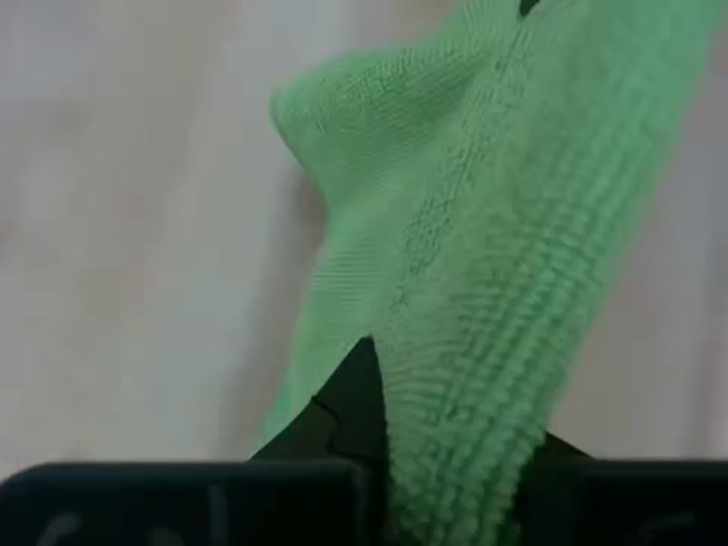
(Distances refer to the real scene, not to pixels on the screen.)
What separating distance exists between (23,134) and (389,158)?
161mm

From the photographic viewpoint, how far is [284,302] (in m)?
0.201

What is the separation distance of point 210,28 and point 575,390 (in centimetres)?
22.3

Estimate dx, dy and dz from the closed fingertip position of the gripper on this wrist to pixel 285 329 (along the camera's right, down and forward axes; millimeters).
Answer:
(-38, 3, 90)

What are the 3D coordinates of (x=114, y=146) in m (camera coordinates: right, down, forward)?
(-0.107, -0.054, 0.206)

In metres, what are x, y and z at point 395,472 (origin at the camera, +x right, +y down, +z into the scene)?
(0.004, 0.028, 0.068)

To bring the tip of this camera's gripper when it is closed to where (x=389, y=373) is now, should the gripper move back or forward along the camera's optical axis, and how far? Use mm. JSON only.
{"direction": "back", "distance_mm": 28}

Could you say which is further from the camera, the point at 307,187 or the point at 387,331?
the point at 307,187

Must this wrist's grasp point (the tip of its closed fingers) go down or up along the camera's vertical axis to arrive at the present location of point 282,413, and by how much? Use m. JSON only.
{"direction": "down", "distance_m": 0.033}

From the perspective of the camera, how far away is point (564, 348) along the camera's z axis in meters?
0.071

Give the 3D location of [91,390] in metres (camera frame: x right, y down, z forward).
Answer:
(-0.109, 0.047, 0.190)

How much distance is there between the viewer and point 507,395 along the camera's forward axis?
2.69 inches

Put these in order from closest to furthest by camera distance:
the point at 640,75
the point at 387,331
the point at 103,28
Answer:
the point at 640,75
the point at 387,331
the point at 103,28

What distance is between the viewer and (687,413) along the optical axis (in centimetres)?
20.7

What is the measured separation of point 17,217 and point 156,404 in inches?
3.86

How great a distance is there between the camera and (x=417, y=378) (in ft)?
0.249

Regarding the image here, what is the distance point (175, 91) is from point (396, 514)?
203 millimetres

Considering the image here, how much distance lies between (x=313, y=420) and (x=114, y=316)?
159mm

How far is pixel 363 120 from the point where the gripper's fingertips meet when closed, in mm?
91

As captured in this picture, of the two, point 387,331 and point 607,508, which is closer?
point 607,508

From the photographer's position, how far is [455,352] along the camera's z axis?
2.90 inches

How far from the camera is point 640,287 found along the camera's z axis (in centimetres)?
21.4

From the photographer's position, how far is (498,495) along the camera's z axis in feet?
0.179

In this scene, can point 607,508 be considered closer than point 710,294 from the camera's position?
Yes

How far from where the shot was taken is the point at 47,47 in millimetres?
210

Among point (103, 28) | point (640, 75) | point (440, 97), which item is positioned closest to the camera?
point (640, 75)

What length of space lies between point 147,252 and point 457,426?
0.171 metres
